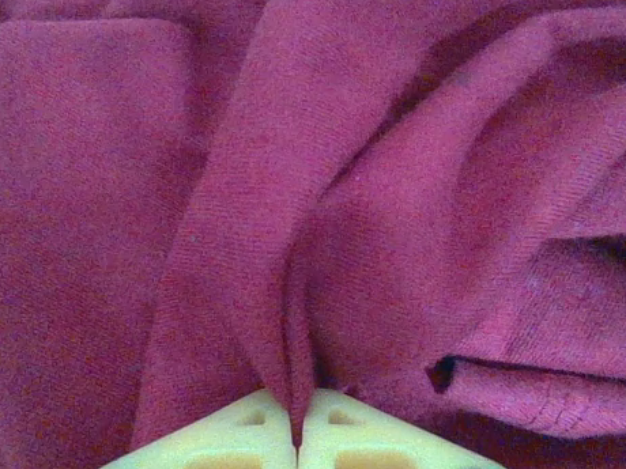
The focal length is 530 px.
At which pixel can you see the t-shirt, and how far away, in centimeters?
[256, 99], 8.1 centimeters

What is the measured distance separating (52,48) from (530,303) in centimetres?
10.1

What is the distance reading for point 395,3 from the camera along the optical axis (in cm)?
9.1

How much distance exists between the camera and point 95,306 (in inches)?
3.88

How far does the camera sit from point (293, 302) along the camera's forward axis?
0.275 ft

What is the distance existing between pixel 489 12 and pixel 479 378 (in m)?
0.070

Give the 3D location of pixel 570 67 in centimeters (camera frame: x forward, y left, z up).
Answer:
(10.5, -5.1, 3.3)

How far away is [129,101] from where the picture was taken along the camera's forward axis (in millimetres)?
101

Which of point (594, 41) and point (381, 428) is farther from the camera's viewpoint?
point (594, 41)

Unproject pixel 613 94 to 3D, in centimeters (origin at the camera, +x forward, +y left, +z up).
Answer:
(9.5, -5.3, 2.5)

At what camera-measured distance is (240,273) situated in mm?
78

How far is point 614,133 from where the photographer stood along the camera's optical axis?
0.295ft

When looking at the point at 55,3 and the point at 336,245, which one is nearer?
the point at 336,245

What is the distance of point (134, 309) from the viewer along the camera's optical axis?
101mm

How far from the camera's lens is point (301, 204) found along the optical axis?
80 millimetres

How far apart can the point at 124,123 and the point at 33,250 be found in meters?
0.030

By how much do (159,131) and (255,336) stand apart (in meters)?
0.048
